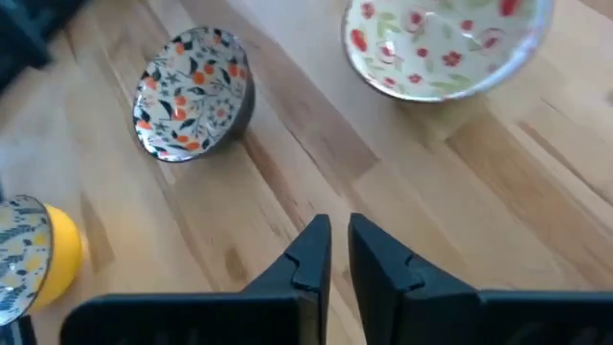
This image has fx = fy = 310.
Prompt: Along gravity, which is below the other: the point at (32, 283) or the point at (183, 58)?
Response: The point at (32, 283)

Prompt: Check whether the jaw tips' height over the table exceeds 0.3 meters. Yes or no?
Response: No

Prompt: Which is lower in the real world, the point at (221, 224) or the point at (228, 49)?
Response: The point at (221, 224)

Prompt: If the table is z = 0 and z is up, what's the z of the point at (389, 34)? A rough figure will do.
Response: 0.02 meters

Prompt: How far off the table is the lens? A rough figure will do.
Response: 0.24 meters

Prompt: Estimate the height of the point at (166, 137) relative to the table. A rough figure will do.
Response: 0.03 meters

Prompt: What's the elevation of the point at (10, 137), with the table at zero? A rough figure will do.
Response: 0.00 meters

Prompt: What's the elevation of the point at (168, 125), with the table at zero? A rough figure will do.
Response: 0.03 meters

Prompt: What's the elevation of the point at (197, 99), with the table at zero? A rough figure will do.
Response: 0.02 meters

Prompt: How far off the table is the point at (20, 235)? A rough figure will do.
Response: 0.03 meters

